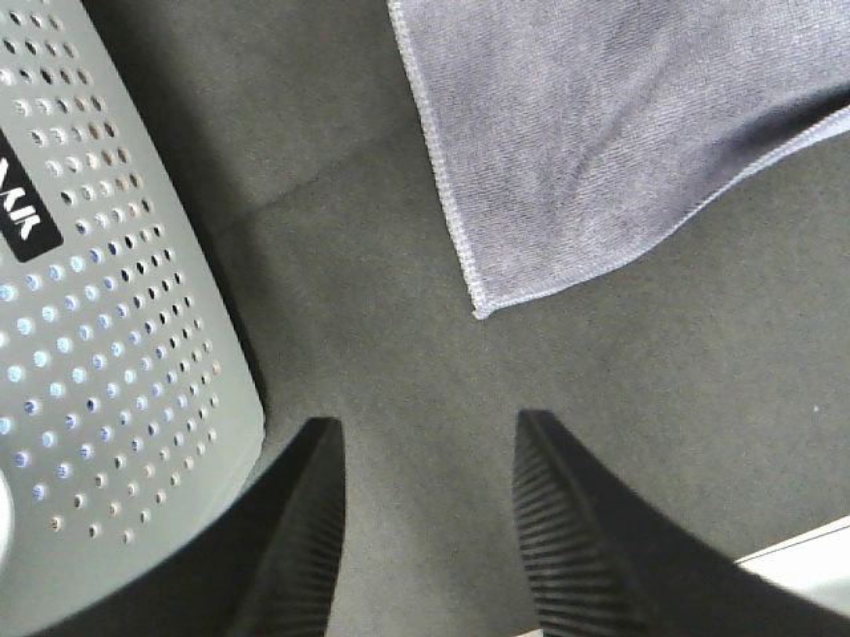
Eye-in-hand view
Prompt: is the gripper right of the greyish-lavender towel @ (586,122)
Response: No.

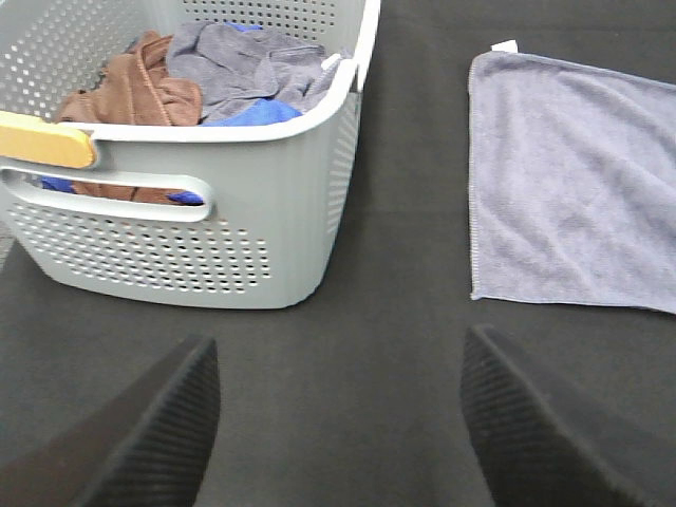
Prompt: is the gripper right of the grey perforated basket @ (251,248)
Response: Yes.

